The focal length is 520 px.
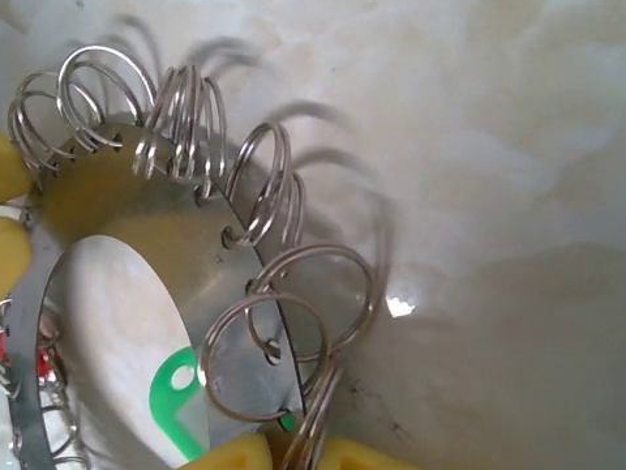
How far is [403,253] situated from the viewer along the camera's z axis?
85 millimetres

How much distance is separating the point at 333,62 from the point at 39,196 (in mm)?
102

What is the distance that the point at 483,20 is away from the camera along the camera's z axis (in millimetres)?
70

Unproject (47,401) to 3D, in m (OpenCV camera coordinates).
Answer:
(-0.098, 0.061, 0.181)

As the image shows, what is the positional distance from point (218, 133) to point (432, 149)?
4.6 cm

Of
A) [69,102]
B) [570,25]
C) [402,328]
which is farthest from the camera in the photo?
[69,102]

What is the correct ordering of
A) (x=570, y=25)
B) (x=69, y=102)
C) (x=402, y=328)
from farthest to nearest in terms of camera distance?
(x=69, y=102), (x=402, y=328), (x=570, y=25)

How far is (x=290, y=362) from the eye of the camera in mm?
93

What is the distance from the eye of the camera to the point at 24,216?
15.0cm

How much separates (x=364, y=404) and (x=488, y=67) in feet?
0.20

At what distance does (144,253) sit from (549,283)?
0.08 metres

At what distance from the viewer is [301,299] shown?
0.09 metres

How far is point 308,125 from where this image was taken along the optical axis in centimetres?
9.1

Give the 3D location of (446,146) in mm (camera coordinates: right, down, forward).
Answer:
(19, -13, 77)

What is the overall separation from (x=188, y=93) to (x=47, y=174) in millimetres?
61

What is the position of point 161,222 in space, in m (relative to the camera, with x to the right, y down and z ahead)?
(-0.033, -0.003, 0.111)

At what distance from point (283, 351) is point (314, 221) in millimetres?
25

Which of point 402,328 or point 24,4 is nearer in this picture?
point 402,328

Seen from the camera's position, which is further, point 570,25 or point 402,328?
point 402,328

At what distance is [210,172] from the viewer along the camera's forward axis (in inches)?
4.11

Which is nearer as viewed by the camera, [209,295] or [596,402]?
[596,402]

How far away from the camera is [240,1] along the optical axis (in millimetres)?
95

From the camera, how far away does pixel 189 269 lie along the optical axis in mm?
106
